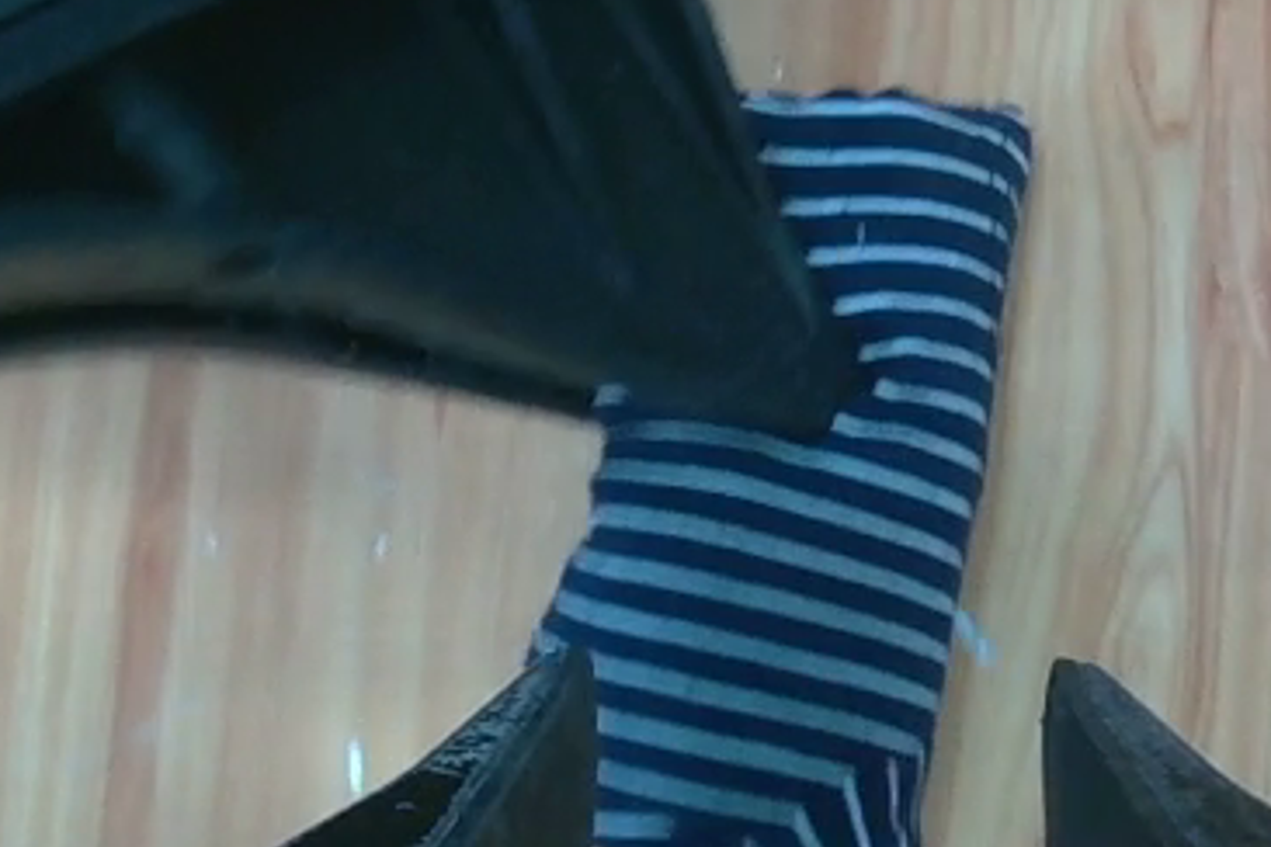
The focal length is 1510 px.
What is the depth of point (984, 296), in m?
0.210
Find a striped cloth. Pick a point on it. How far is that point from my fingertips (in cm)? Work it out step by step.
Where the fingertips would meet: at (822, 691), depth ≈ 14.9 cm
Striped cloth: at (762, 577), depth ≈ 19.5 cm
Forward = object depth − fingertip depth = 19.5 − 14.9 = 4.6 cm
Right of the fingertips ≈ -0.8 cm
Down from the fingertips ≈ -0.9 cm
Distance = √(forward² + right² + down²) = √(4.6² + (-0.8)² + (-0.9)²) = 4.8 cm
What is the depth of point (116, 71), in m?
0.136
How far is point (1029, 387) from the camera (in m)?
0.219
